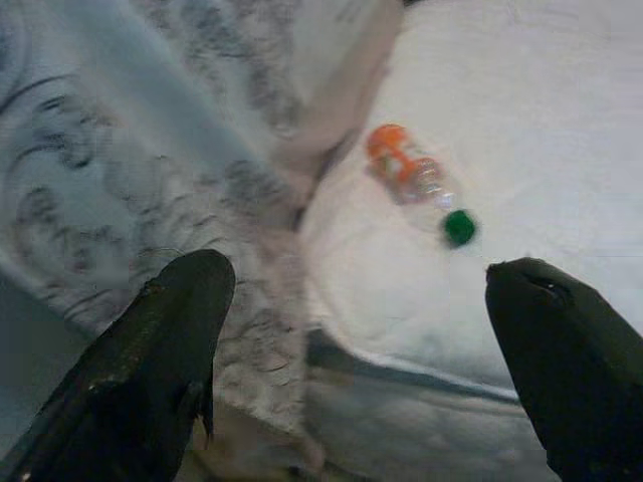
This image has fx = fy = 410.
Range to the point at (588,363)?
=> The depth is 0.07 metres.
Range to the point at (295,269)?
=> The depth is 0.40 metres.
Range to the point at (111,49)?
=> The depth is 0.23 metres.
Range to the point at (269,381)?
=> The depth is 0.32 metres.
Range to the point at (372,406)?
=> The depth is 0.42 metres.
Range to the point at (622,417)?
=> The depth is 0.06 metres.
